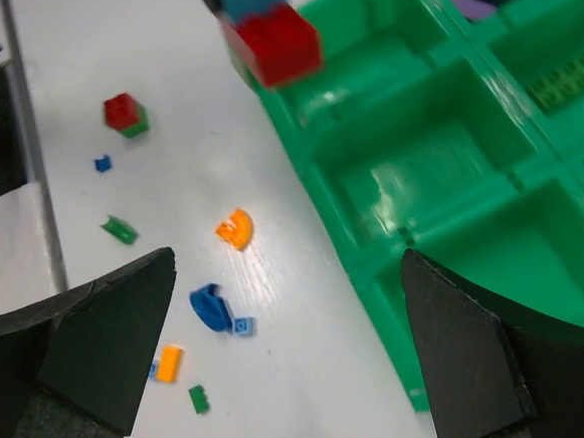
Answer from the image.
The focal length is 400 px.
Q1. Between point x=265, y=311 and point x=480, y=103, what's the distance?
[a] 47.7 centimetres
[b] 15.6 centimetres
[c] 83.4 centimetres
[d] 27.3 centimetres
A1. d

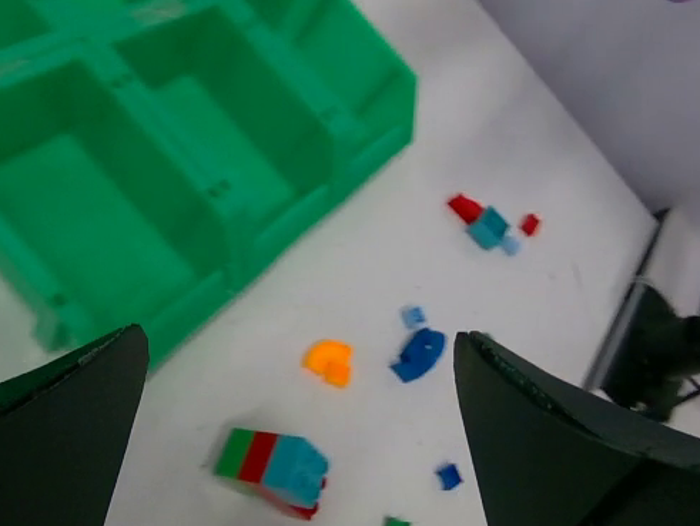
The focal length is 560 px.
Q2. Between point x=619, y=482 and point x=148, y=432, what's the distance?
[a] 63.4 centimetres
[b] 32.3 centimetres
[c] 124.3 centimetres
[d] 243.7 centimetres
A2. b

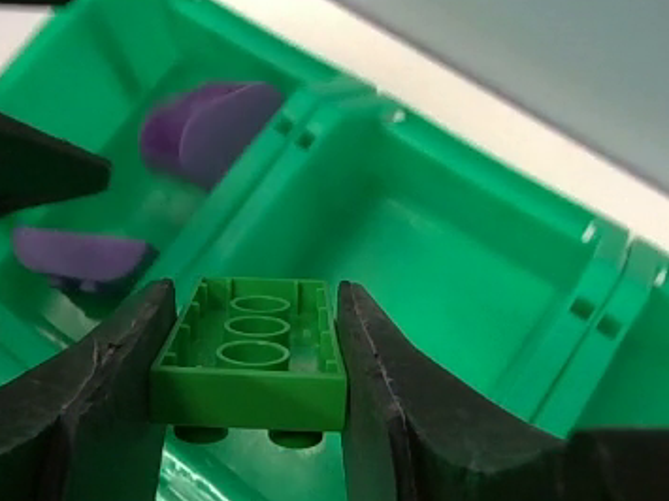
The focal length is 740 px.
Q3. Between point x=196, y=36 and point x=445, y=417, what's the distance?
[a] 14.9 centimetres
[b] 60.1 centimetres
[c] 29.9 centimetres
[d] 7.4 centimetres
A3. c

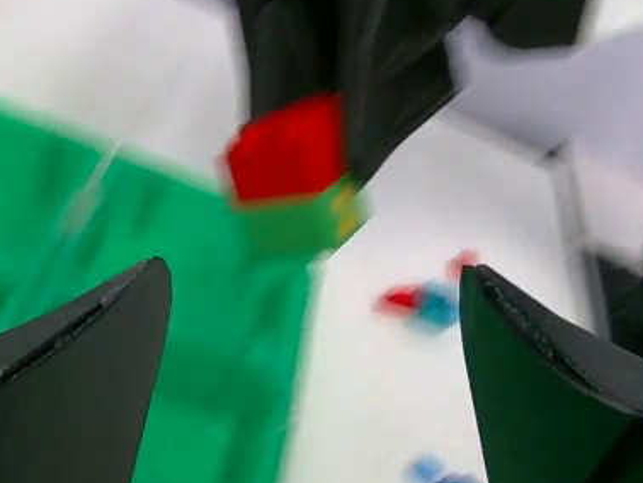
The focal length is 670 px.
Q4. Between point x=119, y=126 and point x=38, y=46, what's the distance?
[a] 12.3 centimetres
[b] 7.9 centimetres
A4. a

